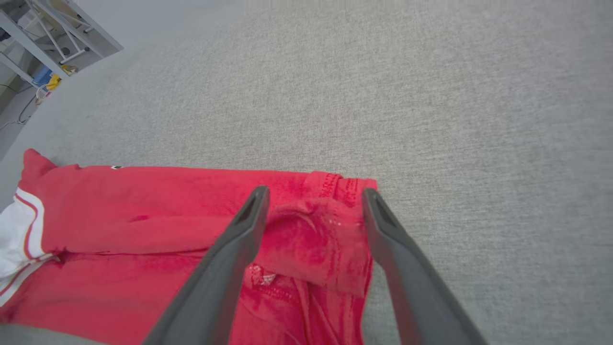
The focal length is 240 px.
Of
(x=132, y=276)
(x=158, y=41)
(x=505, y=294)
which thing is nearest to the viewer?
(x=505, y=294)

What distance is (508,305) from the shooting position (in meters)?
0.107

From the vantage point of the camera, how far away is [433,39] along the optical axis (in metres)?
0.179

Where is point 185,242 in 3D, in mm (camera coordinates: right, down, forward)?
(-84, 49, 161)

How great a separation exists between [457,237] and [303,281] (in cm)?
8.5

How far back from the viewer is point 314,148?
17.1 cm

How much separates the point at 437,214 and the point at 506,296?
4.8cm

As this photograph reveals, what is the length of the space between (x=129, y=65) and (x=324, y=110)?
1.175 ft

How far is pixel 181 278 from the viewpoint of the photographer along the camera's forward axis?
15.9 cm

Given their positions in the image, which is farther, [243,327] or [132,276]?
[132,276]

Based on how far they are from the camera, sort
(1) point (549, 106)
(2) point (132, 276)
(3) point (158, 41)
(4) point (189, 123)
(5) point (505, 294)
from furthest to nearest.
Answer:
(3) point (158, 41) → (4) point (189, 123) → (2) point (132, 276) → (1) point (549, 106) → (5) point (505, 294)

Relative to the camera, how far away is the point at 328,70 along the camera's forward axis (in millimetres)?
199

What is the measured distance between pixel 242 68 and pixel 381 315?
0.788ft

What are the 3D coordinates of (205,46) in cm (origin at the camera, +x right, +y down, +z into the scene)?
(-12.7, -15.7, 29.2)

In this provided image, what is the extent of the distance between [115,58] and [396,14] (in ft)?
1.532

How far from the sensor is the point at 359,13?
8.73 inches

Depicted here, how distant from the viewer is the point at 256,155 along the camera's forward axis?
0.608 feet

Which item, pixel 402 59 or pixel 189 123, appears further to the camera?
pixel 189 123

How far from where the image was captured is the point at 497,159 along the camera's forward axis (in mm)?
131

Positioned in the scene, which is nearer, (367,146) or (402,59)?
(367,146)

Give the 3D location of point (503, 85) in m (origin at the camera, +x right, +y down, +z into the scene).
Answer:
(0.126, -0.055, 0.146)

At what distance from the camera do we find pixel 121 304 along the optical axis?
16.8cm

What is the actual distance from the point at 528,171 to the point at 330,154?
0.369 feet
